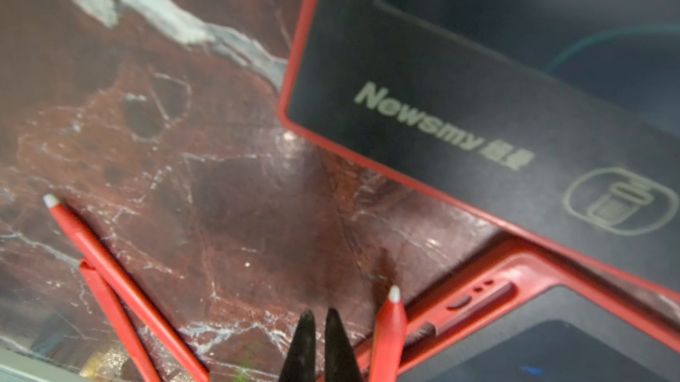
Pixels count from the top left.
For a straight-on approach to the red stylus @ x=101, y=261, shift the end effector 8.4 centimetres left and 0.7 centimetres up.
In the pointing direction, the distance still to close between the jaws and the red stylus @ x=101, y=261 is 1.8 centimetres.
